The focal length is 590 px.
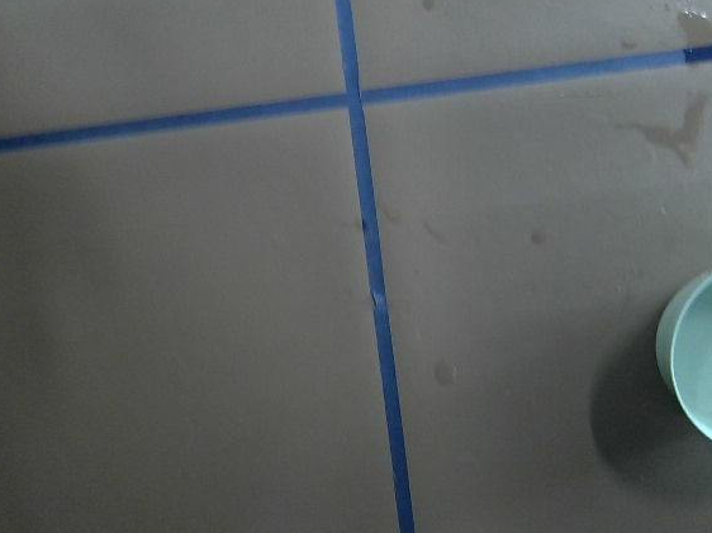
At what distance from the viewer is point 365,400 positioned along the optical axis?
382 mm

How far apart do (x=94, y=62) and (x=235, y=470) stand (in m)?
0.279

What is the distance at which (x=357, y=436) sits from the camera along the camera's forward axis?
0.382 metres

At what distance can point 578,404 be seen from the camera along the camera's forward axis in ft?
1.234

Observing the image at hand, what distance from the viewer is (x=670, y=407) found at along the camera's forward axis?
37.3cm

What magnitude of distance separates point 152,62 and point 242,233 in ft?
0.406

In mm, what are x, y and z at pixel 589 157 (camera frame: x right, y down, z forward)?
(149, -70, 373)

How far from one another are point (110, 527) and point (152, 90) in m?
0.287

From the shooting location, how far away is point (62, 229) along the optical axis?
0.388 metres

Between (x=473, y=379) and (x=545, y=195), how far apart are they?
12.7cm

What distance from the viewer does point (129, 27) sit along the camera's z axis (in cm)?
38.4

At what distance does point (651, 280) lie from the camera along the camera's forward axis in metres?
0.373

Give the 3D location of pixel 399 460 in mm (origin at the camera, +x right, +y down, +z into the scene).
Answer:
(29, 126, 382)

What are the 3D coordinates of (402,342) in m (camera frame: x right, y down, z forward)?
(0.030, 0.049, 0.381)

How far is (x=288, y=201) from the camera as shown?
38.2cm

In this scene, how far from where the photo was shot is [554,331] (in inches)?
14.82

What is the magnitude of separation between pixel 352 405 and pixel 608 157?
0.751ft

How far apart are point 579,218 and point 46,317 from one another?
35.1cm
